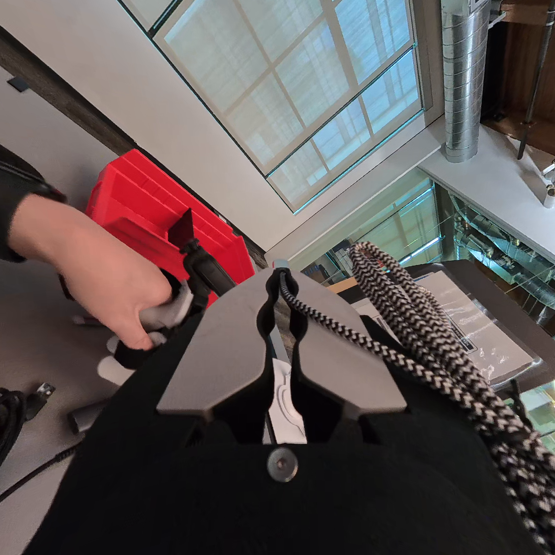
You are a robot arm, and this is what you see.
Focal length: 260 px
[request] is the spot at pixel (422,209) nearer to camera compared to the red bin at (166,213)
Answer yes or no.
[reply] No
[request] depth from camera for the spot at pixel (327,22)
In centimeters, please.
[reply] 238.1 centimeters
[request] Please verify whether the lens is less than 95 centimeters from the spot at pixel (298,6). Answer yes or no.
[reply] No
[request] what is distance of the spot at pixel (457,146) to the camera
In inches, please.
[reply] 111.9 inches
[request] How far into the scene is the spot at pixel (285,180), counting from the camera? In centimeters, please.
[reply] 336.0 centimeters
